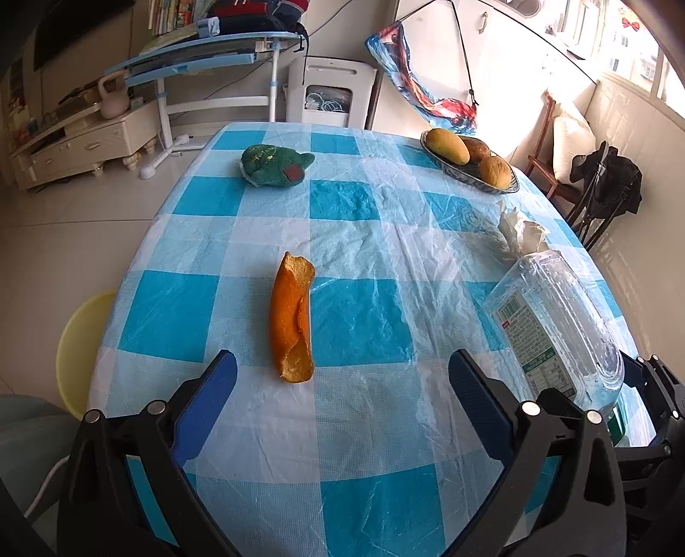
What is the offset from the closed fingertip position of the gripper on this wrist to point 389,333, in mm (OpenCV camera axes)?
(27, -5, 11)

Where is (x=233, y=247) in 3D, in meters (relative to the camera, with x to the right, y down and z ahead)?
(-0.070, -0.020, 0.162)

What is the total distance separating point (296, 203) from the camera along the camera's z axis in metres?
0.20

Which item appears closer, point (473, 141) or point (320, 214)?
point (320, 214)

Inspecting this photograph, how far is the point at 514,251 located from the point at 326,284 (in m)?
0.15

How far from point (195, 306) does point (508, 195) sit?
363 millimetres

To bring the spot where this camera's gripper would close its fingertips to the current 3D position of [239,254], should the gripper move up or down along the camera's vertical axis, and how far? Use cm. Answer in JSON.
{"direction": "up", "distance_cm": 5.0}

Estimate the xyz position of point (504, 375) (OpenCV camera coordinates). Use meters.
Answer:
(0.100, 0.059, 0.131)

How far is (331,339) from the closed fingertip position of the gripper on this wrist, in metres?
0.007

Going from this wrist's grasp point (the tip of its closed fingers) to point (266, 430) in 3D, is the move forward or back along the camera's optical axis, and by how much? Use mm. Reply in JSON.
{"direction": "back", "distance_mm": 31}

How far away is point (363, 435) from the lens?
10.4 centimetres

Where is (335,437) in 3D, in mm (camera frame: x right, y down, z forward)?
(-3, 71, 102)

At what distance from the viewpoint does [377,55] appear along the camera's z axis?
0.74 meters

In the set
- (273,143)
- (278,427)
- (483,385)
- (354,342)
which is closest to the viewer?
(483,385)

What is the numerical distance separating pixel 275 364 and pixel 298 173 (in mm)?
154

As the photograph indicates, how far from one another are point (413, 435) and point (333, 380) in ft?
0.16

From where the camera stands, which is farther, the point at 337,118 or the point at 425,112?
the point at 337,118

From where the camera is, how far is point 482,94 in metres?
0.84

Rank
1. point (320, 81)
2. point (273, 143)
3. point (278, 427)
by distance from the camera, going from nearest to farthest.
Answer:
1. point (278, 427)
2. point (273, 143)
3. point (320, 81)

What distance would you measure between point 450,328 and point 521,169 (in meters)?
1.50

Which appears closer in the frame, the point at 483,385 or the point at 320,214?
the point at 483,385

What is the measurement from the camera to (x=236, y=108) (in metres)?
1.12

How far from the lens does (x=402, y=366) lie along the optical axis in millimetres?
129

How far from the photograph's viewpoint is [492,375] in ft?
0.43

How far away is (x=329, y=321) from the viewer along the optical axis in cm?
14.0

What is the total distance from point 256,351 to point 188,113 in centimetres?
159.0

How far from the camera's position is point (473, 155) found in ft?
0.98
